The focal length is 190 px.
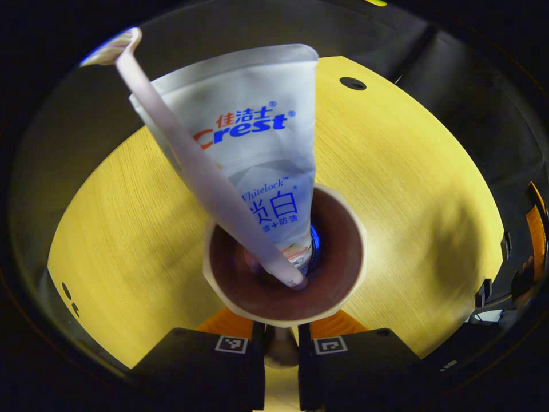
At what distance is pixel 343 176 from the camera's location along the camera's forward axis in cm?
21.0

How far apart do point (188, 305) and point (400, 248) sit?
0.273m

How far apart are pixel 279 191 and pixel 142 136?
11.87 inches

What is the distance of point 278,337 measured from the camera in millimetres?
74

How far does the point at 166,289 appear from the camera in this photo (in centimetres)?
17.5

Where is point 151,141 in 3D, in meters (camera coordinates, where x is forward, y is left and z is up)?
(0.222, 0.194, 0.116)

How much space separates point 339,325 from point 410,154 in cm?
28.6

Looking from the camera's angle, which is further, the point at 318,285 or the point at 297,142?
the point at 318,285

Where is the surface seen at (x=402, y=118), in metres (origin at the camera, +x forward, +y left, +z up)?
(0.240, -0.232, 0.187)

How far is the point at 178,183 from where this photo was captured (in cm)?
20.6

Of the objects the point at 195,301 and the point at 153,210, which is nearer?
the point at 195,301

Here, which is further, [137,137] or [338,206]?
[137,137]

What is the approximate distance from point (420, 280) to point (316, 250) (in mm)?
211

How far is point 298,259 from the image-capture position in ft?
0.313

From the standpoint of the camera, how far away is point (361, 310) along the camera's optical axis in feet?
0.555

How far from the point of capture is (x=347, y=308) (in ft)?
0.559

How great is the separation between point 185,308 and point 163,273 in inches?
2.12

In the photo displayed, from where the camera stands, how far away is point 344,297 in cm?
7.0

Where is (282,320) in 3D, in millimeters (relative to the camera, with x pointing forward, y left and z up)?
(70, -3, -60)

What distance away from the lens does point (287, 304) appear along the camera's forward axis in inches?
3.11

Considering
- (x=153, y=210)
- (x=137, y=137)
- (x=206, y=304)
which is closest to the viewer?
(x=206, y=304)

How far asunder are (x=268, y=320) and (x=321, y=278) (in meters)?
0.037

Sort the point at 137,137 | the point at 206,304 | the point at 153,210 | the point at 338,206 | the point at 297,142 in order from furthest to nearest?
the point at 137,137, the point at 153,210, the point at 206,304, the point at 338,206, the point at 297,142
